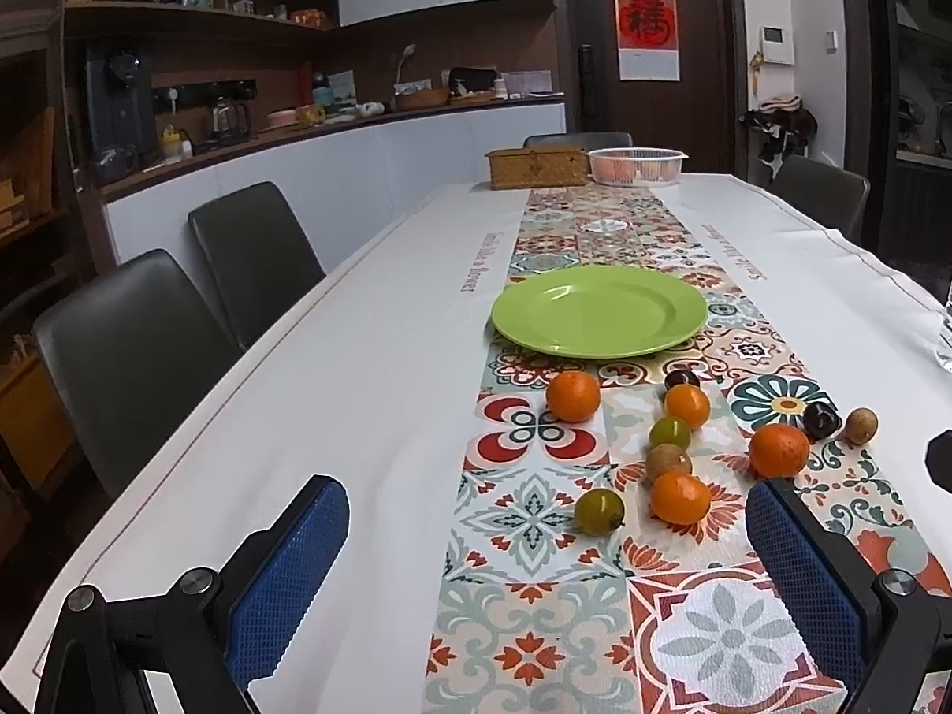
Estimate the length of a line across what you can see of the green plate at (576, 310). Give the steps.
True size ~ 21.1 cm
Edges: (492, 312), (706, 312)
Size in pixels = 706 - 492 = 214 px
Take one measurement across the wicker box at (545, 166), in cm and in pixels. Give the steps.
True size ~ 24.5 cm
Edges: (490, 169), (586, 164)
Size in pixels = sqrt((586 - 490)**2 + (169 - 164)**2) = 96 px
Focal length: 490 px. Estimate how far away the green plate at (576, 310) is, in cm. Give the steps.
Depth = focal length * true size / size in pixels = 490 * 21.1 / 214 = 48.3 cm
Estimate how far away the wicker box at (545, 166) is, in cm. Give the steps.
Depth = focal length * true size / size in pixels = 490 * 24.5 / 96 = 125.1 cm
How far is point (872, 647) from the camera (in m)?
0.052
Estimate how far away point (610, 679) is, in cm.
17.8
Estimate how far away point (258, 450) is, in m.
0.333
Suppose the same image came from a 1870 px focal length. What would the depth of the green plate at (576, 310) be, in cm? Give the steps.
Depth = focal length * true size / size in pixels = 1870 * 21.1 / 214 = 184.4 cm
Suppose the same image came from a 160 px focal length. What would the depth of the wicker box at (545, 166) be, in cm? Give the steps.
Depth = focal length * true size / size in pixels = 160 * 24.5 / 96 = 40.8 cm
